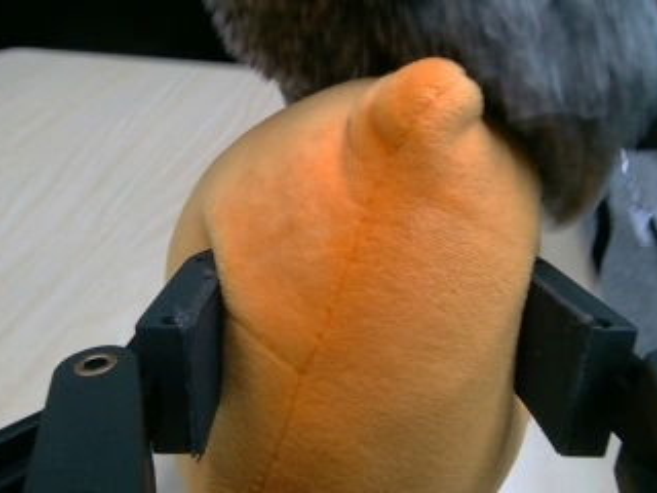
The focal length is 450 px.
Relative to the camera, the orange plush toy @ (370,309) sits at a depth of 0.073 m.
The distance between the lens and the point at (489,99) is 0.080 m.
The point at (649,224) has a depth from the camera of 1.271 m.
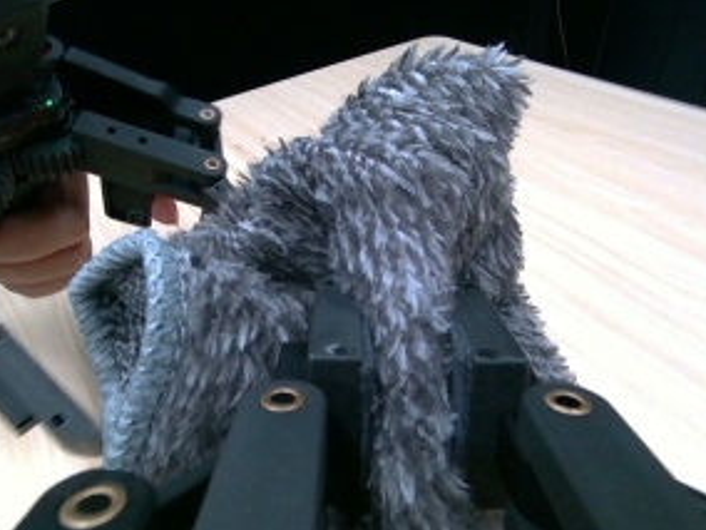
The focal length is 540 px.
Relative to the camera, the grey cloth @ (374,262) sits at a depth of 0.084 m.
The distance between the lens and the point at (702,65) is 1.384 m.
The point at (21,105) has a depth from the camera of 0.167 m.
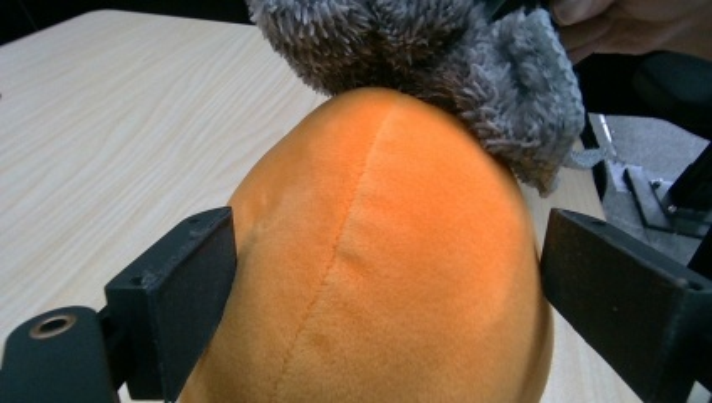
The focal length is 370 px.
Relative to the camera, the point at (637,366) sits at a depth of 0.069 m.
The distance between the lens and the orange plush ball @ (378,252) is 0.075 m.
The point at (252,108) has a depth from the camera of 0.317 m.
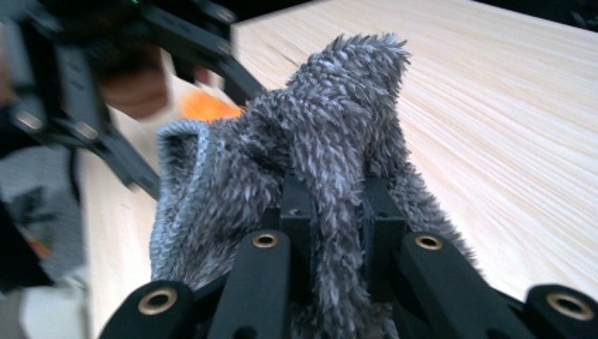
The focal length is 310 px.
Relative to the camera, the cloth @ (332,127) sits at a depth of 0.084 m.
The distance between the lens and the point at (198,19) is 0.174 m.
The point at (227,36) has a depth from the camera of 0.172 m.
